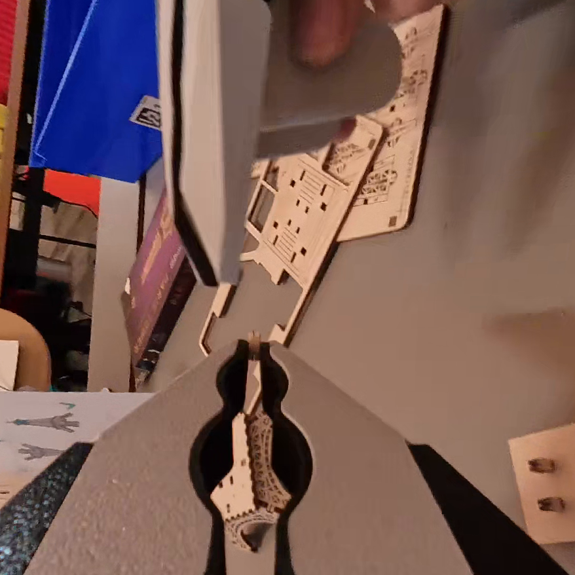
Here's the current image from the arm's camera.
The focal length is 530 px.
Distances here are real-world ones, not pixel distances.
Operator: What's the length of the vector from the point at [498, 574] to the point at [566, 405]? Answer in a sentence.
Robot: Taking depth into account, the point at [498, 574] and the point at [566, 405] are 103 mm apart.
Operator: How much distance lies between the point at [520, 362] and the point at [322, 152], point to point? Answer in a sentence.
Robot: The real-world distance between the point at [520, 362] and the point at [322, 152] is approximately 155 mm.
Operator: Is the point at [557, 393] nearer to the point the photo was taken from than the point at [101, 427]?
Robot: yes
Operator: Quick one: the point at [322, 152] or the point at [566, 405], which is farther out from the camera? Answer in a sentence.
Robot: Ranking the point at [566, 405] and the point at [322, 152] by depth, the farther comes out as the point at [322, 152].
